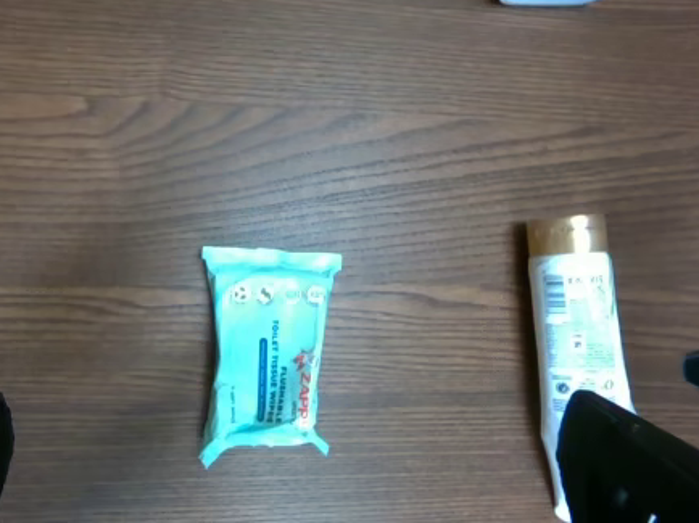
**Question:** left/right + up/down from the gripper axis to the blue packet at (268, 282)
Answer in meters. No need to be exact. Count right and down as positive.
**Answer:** -0.01, 0.09

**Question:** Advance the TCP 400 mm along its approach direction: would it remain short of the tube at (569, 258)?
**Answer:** no

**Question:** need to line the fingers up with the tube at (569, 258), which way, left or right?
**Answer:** right

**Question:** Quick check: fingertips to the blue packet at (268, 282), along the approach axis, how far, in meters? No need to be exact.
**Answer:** 0.20

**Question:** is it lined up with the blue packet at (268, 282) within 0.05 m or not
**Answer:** no

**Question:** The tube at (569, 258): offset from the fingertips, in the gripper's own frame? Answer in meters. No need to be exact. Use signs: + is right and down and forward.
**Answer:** 0.19, 0.09, 0.22

